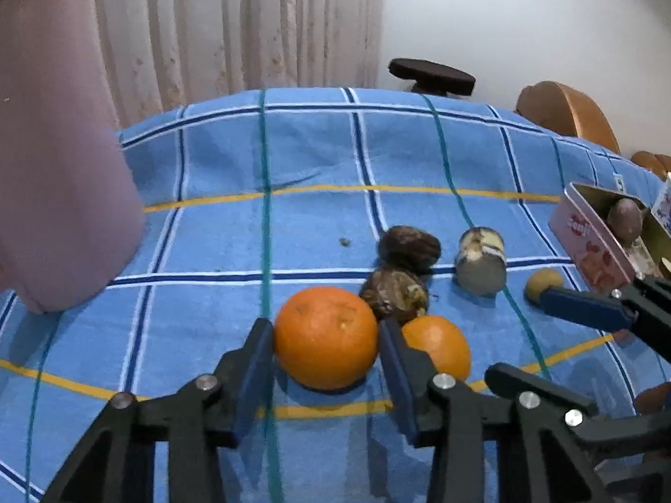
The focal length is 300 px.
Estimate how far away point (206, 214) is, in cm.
20.6
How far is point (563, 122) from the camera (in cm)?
90.2
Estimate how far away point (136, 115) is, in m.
0.651
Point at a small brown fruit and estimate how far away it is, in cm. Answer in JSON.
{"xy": [412, 249], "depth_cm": 15.5}
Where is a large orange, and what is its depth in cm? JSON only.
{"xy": [324, 327], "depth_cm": 11.0}
